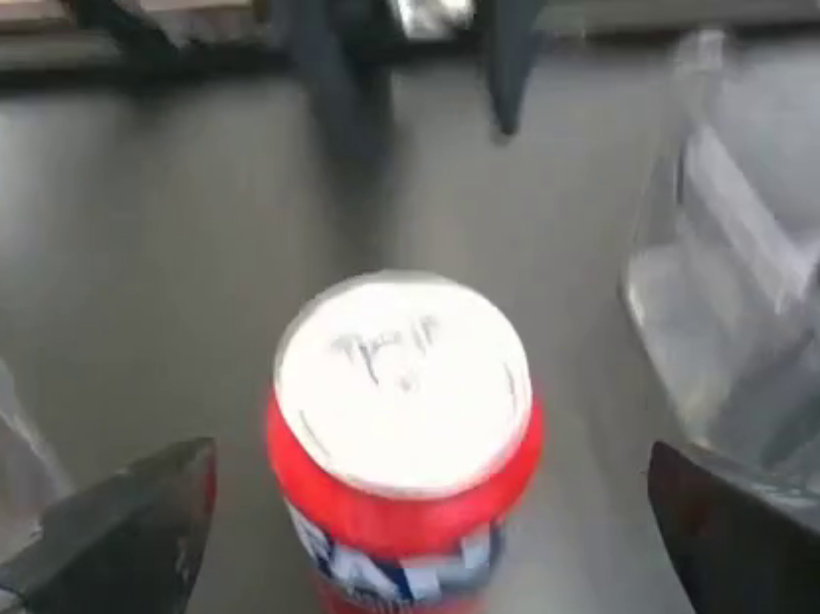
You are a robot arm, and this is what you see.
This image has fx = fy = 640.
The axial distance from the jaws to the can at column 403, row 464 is 1.1 cm.
